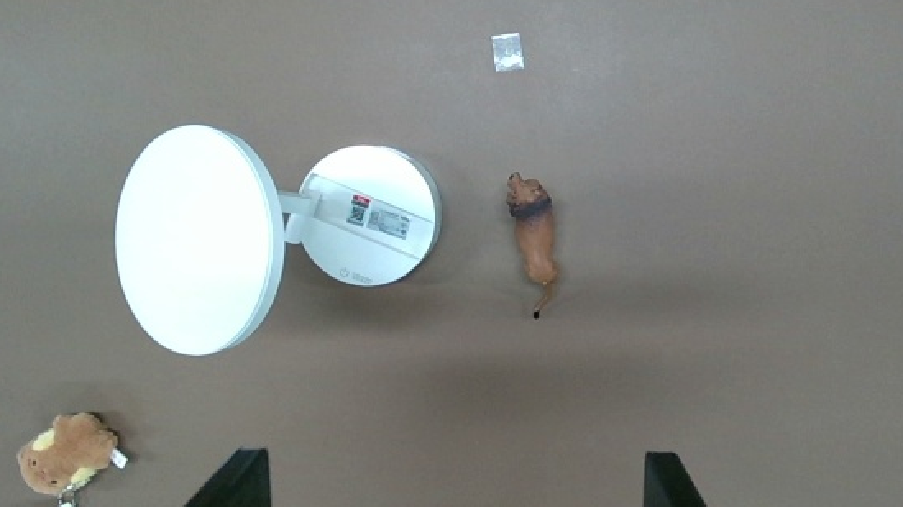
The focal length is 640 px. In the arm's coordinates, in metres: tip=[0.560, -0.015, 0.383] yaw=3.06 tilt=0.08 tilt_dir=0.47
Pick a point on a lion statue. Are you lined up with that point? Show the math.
Lion statue: pixel (536, 245)
Spot straight below the gripper: (517, 246)
Gap right in the picture ≈ 0.014 m
Gap up in the picture ≈ 0.001 m
Picture right, in the arm's axes = (cos(yaw), sin(yaw)) = (cos(3.06), sin(3.06)) = (-0.997, 0.082)
Picture up, in the arm's axes = (-sin(yaw), cos(yaw)) = (-0.082, -0.997)
Move = gap right · picture right + gap up · picture up = 0.014 · (-0.997, 0.082) + 0.001 · (-0.082, -0.997) = (-0.014, 0.000) m
New position = tip + move = (0.560, -0.015) + (-0.014, 0.000) = (0.546, -0.015) m
Distance to move = √((-0.014)² + 0.000²) = 0.014 m
Lined up (within 0.02 m)? 0.014 < 0.02, so yes
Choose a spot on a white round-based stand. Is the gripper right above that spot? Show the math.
White round-based stand: pixel (371, 215)
Spot straight below the gripper: (517, 246)
Gap right in the picture ≈ -0.122 m
Gap up in the picture ≈ 0.024 m
Picture right, in the arm's axes = (cos(yaw), sin(yaw)) = (cos(3.06), sin(3.06)) = (-0.997, 0.082)
Picture up, in the arm's axes = (-sin(yaw), cos(yaw)) = (-0.082, -0.997)
Move = gap right · picture right + gap up · picture up = -0.122 · (-0.997, 0.082) + 0.024 · (-0.082, -0.997) = (0.120, -0.034) m
New position = tip + move = (0.560, -0.015) + (0.120, -0.034) = (0.680, -0.049) m
Distance to move = √(0.120² + (-0.034)²) = 0.125 m
Lined up (within 0.02 m)? 0.125 ≥ 0.02, so no
